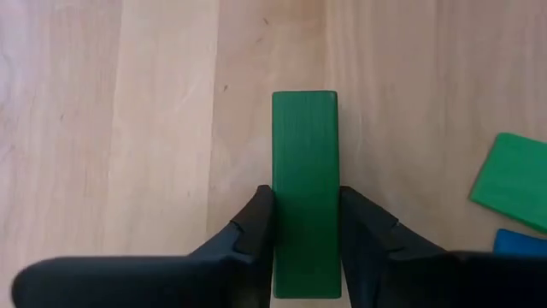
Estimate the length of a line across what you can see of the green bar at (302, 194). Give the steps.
Physical size ≈ 2.2 cm
Edge pixels: (275, 195), (338, 194)
Apparent size = √((338 - 275)² + (195 - 194)²) = 63 px
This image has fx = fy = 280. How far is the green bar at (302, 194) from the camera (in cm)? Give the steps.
Depth = focal length × physical size / apparent size = 280 × 2.2 / 63 = 9.8 cm
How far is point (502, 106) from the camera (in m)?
0.107
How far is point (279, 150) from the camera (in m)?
0.098
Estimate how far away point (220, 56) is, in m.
0.118
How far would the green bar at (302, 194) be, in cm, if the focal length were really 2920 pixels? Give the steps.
Depth = focal length × physical size / apparent size = 2920 × 2.2 / 63 = 102.0 cm
